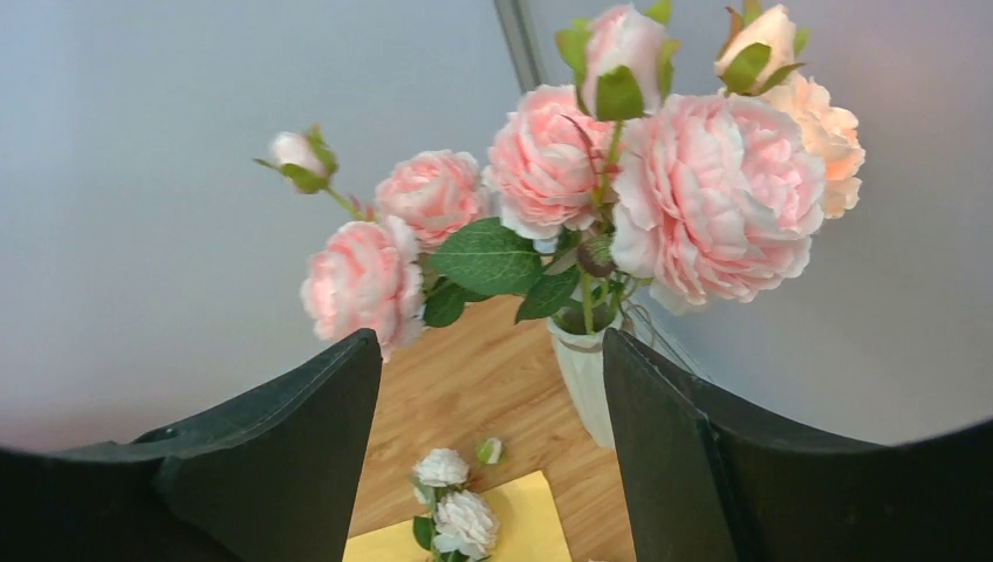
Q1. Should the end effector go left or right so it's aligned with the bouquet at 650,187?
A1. right

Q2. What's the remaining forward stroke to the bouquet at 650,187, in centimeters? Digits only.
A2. 4.5

